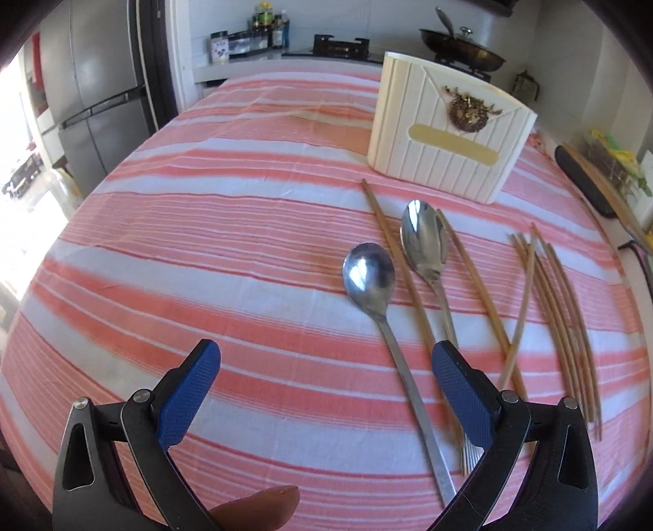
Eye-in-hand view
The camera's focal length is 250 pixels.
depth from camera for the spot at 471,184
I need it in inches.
The camera is 8.8 inches from the spot at 471,184.

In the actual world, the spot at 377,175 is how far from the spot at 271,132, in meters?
It's about 0.156 meters.

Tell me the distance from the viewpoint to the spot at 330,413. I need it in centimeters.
The camera is 11.9 centimeters from the spot at 330,413.

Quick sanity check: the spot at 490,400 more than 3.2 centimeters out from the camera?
yes

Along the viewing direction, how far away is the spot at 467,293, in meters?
Roughly 0.168 meters from the viewpoint.

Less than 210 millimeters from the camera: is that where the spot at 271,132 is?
no

